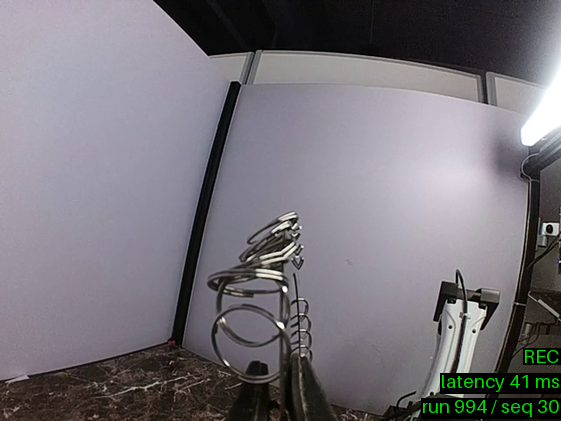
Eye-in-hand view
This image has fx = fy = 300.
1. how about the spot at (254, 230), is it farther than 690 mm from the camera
yes
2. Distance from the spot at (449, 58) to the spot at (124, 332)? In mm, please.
3292
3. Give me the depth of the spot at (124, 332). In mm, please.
733
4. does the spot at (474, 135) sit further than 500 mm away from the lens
yes
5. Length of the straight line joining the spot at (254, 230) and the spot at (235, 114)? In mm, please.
424
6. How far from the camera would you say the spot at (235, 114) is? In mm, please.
1034
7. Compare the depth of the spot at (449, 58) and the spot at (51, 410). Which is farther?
spot at (449, 58)
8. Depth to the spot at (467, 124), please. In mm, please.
740
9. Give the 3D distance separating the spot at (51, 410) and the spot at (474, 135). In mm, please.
1219
